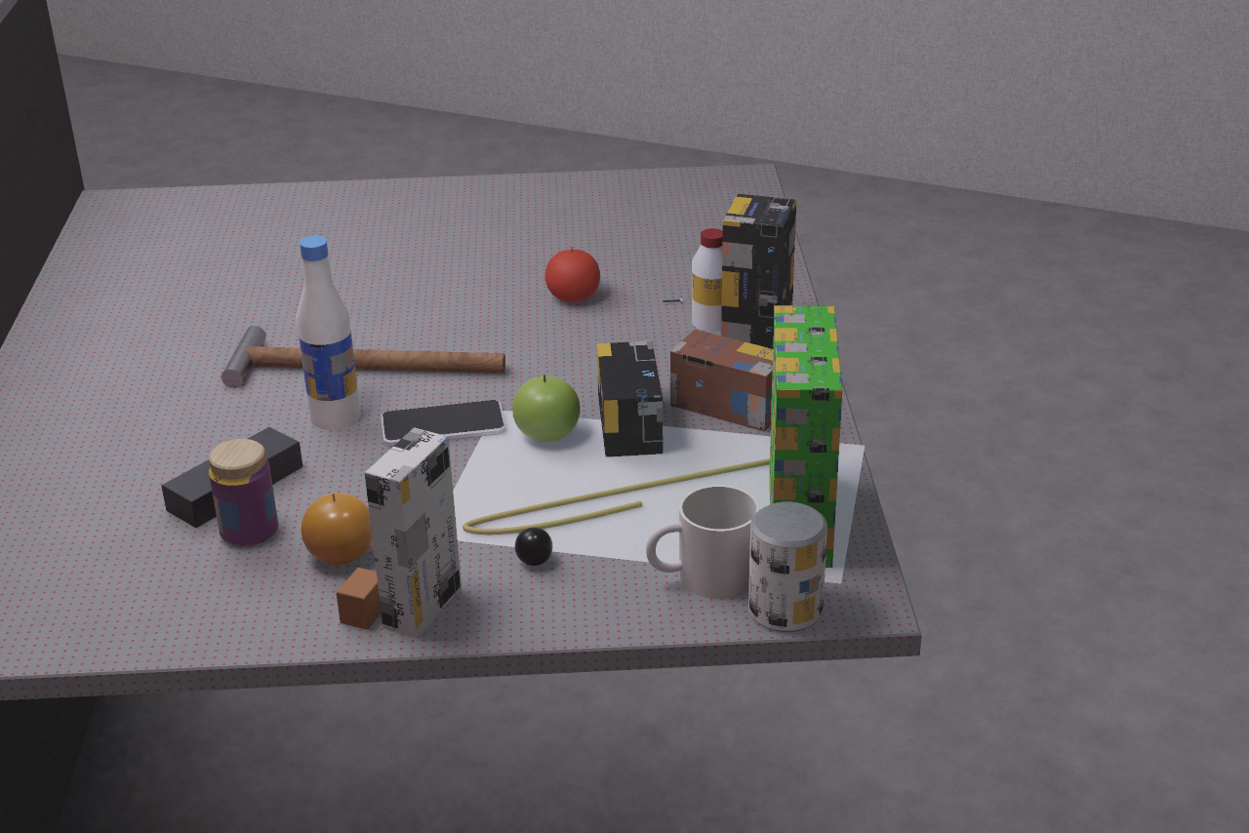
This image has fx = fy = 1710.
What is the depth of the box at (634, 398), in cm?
190.0
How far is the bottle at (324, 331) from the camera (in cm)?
197.3
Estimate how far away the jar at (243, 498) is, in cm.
182.3
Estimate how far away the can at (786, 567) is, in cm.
168.3
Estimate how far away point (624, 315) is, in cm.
224.1
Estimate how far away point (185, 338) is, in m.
2.211
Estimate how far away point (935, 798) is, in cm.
235.7
